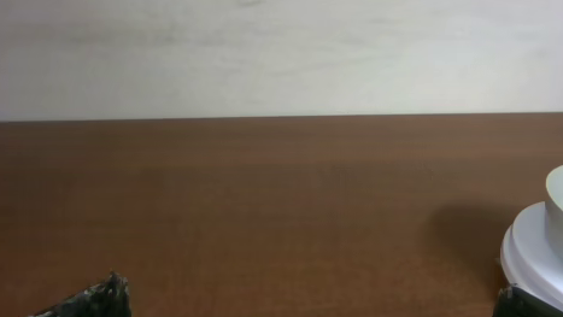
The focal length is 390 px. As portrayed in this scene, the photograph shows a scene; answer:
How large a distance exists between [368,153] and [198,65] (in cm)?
28.4

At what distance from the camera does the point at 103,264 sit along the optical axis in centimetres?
35.2

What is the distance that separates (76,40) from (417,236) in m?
0.532

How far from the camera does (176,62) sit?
595 mm

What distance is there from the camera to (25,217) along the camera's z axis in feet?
1.375

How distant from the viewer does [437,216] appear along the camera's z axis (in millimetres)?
389

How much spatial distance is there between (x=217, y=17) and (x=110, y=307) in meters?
0.529

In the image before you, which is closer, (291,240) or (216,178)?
(291,240)

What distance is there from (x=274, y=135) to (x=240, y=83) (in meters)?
0.103

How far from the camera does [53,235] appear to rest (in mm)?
391

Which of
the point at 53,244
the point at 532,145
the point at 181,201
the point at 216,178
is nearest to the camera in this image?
the point at 53,244

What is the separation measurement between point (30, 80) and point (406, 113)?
574 millimetres

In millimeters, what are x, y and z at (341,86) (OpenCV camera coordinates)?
(94, -112, 604)

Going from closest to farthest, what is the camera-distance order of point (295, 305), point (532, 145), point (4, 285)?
point (295, 305), point (4, 285), point (532, 145)

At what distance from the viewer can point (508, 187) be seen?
1.409 feet

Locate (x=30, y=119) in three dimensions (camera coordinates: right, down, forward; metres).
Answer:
(-0.387, -0.060, 0.643)

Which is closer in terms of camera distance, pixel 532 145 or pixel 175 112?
pixel 532 145

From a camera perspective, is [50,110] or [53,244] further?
[50,110]

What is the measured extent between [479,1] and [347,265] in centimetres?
44.2

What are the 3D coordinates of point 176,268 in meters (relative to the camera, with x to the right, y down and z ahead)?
(-0.089, 0.095, 0.344)

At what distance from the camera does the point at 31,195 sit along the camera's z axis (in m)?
0.455

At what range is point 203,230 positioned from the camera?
0.387m

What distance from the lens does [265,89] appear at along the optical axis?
2.002 feet
